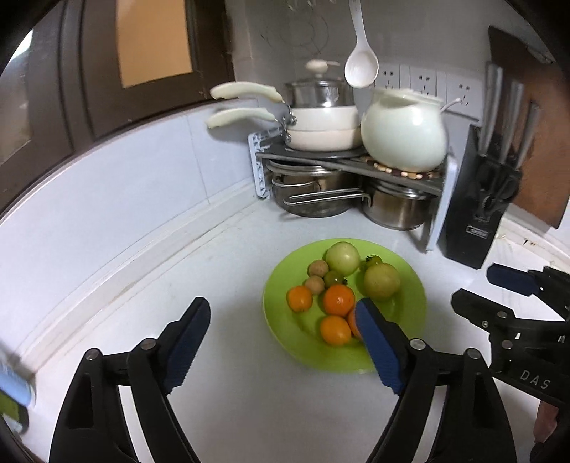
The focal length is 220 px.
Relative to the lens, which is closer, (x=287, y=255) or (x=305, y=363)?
(x=305, y=363)

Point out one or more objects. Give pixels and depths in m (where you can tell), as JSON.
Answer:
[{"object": "black knife block", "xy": [473, 205]}, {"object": "white ladle", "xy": [362, 68], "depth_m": 0.295}, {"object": "white jar", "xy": [404, 132], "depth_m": 0.248}, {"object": "green plate", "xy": [411, 312], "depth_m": 0.237}, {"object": "corner rack", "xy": [349, 157], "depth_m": 0.354}]

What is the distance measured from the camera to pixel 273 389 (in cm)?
20.0

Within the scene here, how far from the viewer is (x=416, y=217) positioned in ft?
1.22

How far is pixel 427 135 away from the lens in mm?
235

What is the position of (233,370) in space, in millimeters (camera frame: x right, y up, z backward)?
(-58, -152, -221)

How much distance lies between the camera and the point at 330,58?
1.136ft

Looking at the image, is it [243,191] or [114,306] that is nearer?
[114,306]

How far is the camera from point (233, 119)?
357 mm

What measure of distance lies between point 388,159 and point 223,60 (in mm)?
446

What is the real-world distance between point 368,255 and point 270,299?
0.17 metres

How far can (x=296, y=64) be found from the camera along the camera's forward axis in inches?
14.95

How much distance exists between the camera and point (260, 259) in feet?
1.22

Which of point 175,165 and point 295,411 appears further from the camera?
point 175,165

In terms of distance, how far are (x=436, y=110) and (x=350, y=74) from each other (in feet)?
0.59

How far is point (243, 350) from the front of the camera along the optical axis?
242 millimetres

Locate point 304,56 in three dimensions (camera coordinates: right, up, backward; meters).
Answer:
(0.049, 0.418, -0.363)

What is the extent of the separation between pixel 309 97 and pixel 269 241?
0.935ft
